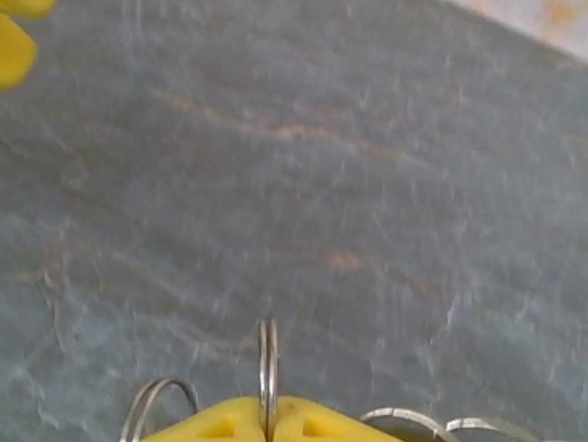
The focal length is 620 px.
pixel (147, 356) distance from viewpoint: 11 in
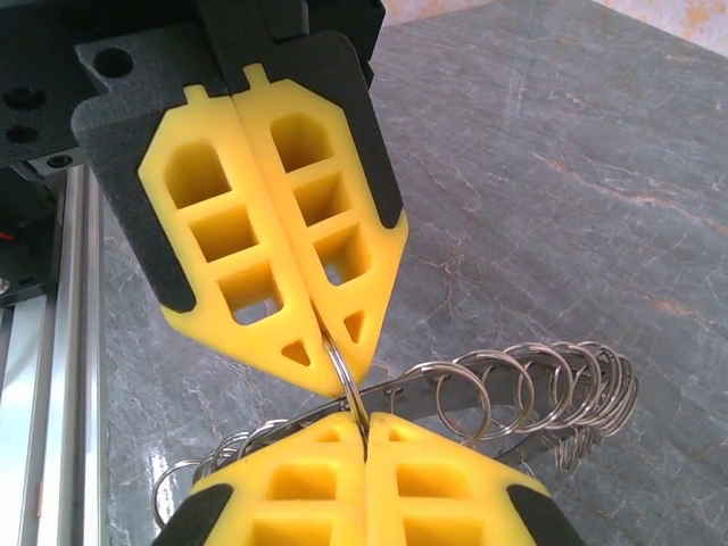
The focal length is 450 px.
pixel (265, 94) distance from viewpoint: 3 in
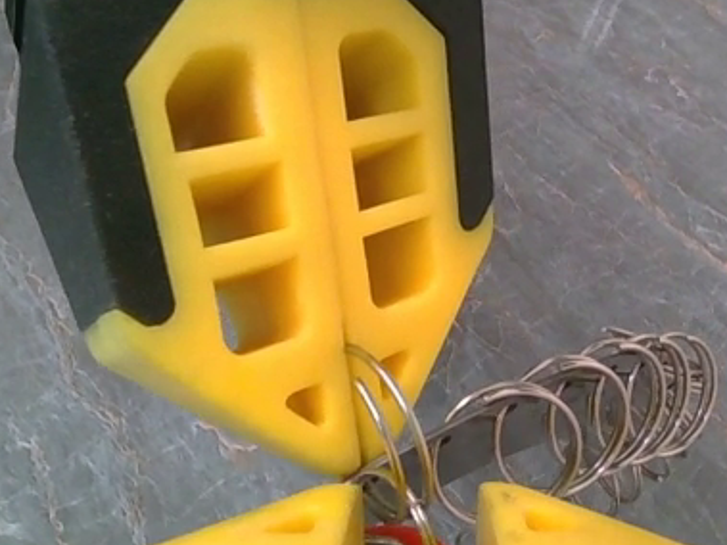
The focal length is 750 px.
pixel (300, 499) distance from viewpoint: 3 in
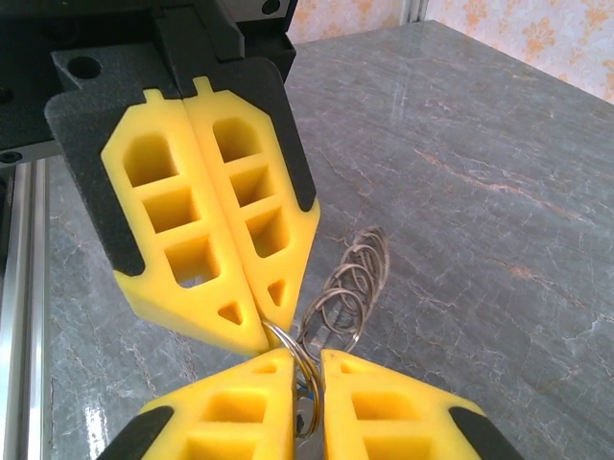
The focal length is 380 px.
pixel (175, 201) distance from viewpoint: 3 in
